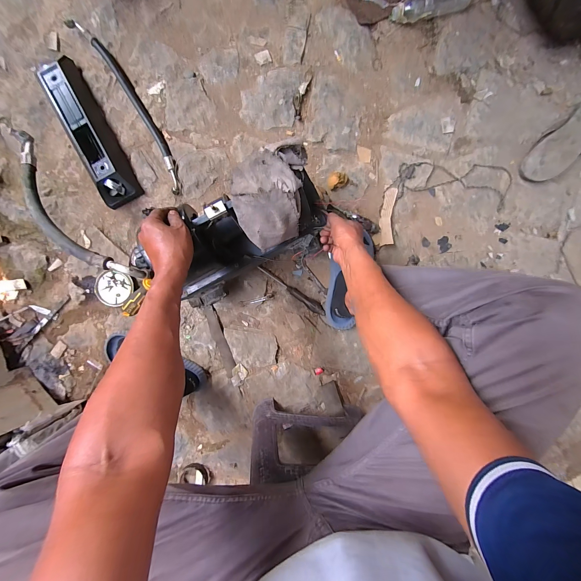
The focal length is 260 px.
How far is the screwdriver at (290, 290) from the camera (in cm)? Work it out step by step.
Edge pixels: (257, 268), (325, 313)
Physical size across the line of sight ≈ 23.4 cm
Size in pixels = sqrt((325 - 257)^2 + (313 - 268)^2) = 82 px
Depth = focal length * physical size / size in pixels = 260 * 23.4 / 82 = 74.2 cm
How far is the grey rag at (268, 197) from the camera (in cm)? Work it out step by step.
Edge pixels: (275, 144), (263, 251)
Physical size across the line of sight ≈ 19.2 cm
Size in pixels = sqrt((275 - 263)^2 + (251 - 144)^2) = 108 px
Depth = focal length * physical size / size in pixels = 260 * 19.2 / 108 = 46.2 cm
